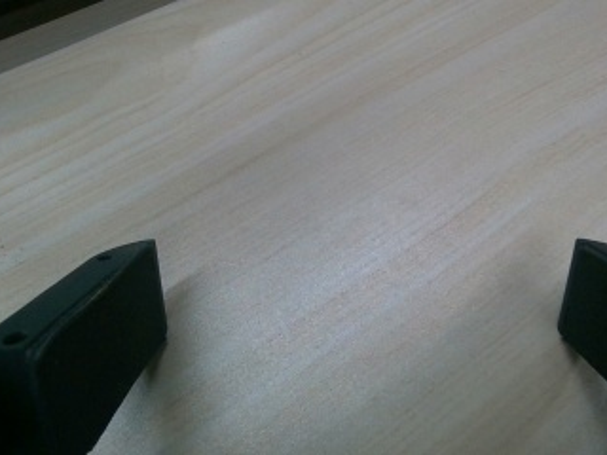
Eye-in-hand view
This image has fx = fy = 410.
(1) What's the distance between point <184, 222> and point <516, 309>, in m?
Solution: ~0.115 m
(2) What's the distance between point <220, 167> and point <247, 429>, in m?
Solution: ~0.089 m
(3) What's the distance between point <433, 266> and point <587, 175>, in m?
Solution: ~0.068 m
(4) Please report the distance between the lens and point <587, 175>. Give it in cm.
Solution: ~14.5 cm
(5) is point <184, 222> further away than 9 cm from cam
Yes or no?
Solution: yes
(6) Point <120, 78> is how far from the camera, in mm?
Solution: ~174 mm
